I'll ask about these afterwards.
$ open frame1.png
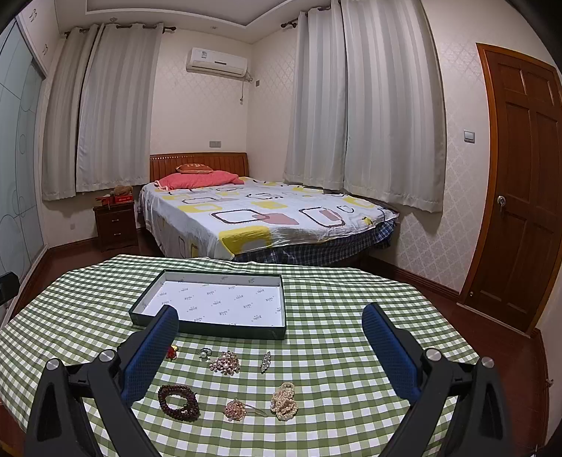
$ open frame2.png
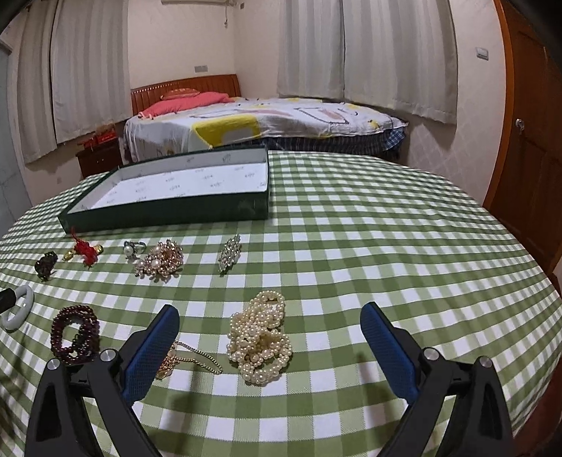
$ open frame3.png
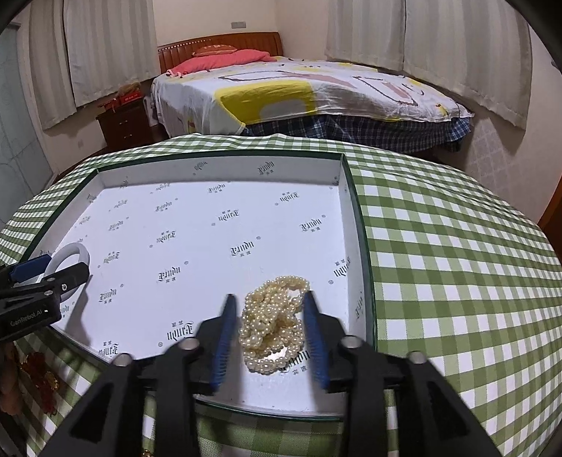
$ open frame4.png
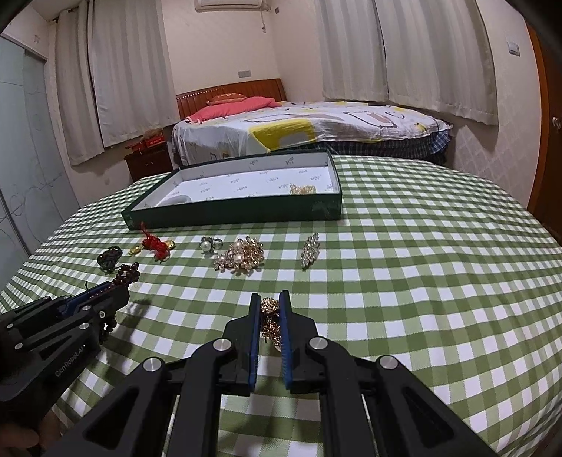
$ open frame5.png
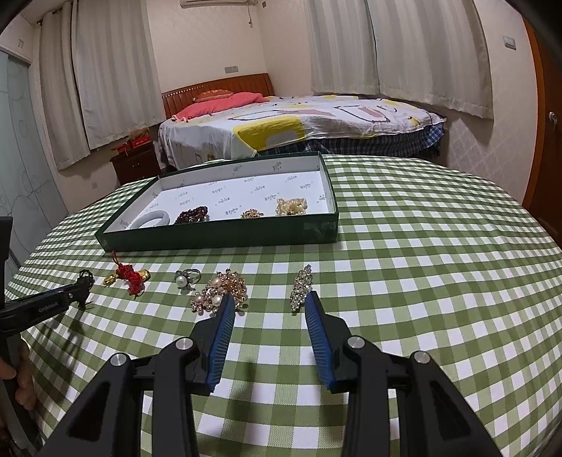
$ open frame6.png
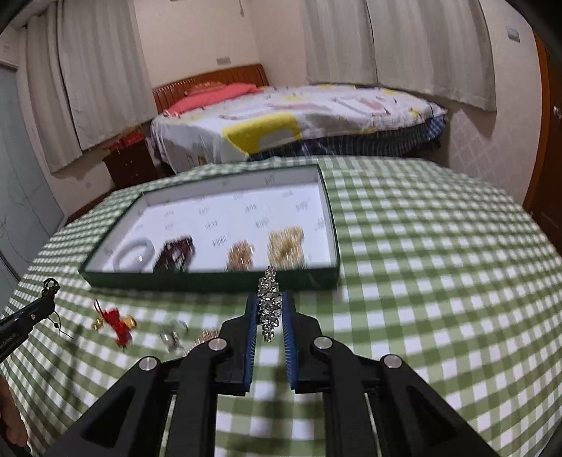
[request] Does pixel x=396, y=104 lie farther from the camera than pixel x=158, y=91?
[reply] No.
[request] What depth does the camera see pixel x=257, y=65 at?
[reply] Estimated at 7.5 ft.
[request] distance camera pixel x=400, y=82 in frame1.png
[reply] Depth: 4.3 ft.
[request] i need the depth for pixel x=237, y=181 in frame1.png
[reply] Maybe 8.1 ft.
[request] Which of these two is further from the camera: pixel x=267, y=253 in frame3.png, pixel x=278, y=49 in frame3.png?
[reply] Pixel x=278, y=49 in frame3.png lies farther out.
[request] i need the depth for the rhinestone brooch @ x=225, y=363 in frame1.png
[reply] The rhinestone brooch @ x=225, y=363 in frame1.png sits about 1.0 ft away.
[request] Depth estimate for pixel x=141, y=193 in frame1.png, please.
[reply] It's 7.0 ft away.
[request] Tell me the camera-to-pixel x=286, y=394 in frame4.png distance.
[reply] Pixel x=286, y=394 in frame4.png sits about 0.3 ft away.
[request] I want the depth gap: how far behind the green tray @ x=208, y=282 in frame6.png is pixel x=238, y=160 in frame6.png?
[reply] Around 1.1 ft, I think.
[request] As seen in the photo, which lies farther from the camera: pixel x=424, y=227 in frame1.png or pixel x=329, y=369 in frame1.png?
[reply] pixel x=424, y=227 in frame1.png
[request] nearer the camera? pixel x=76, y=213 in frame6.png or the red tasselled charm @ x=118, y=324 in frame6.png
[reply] The red tasselled charm @ x=118, y=324 in frame6.png is closest.
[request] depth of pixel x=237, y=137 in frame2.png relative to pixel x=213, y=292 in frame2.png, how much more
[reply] By about 1.5 ft.
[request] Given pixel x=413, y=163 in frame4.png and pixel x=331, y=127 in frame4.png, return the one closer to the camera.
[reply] It looks like pixel x=413, y=163 in frame4.png is nearer.
